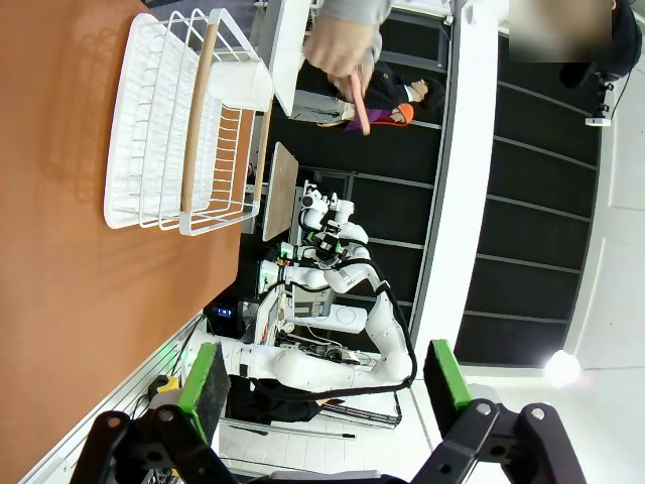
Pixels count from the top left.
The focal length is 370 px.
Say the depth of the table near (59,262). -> Around 0.35 m
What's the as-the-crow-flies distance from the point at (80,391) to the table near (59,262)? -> Around 0.19 m
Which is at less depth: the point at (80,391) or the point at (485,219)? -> The point at (80,391)
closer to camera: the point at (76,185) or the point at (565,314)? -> The point at (76,185)
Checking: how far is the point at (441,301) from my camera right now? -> Around 3.87 m
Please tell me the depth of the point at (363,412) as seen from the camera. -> Around 3.14 m
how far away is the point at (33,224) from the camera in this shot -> Around 0.30 m
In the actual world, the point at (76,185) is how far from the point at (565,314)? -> Around 4.94 m
